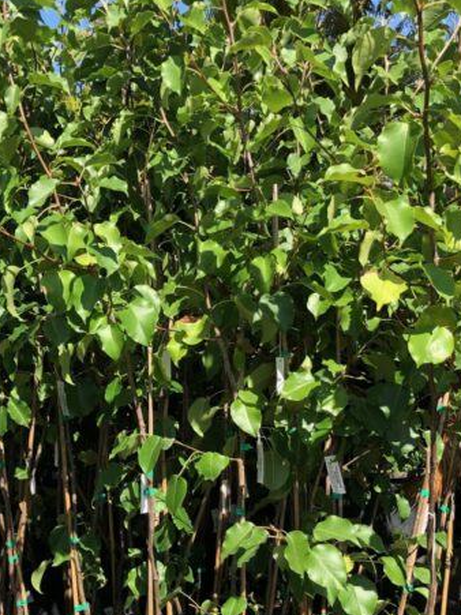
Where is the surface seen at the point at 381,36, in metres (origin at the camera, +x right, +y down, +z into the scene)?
(0.27, -0.48, 1.47)

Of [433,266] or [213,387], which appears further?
[213,387]

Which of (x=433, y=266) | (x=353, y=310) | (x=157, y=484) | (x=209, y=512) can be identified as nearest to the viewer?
(x=433, y=266)

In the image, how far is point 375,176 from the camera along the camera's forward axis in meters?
1.49

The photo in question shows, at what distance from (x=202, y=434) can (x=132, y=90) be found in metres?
0.93

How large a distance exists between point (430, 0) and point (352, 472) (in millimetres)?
1344

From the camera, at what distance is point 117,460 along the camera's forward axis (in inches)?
104

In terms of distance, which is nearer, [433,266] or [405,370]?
[433,266]

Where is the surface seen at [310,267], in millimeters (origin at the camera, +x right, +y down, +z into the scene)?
(166, -81, 1668)

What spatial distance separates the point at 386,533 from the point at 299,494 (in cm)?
146

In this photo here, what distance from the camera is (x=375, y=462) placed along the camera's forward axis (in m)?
2.06

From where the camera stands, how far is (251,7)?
5.22 feet

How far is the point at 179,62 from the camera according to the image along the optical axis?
172cm

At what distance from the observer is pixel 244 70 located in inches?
76.0

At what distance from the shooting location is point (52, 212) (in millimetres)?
2155

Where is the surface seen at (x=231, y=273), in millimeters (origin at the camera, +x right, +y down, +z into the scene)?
(1, -76, 1799)

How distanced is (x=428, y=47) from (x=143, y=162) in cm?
75

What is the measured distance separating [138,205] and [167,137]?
0.26 metres

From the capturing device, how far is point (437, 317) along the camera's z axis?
1403 mm

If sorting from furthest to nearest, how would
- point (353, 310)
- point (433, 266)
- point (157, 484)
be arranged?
point (157, 484) → point (353, 310) → point (433, 266)

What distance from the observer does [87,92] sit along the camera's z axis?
2.32 m

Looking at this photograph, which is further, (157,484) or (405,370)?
(157,484)

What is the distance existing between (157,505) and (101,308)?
1.85ft
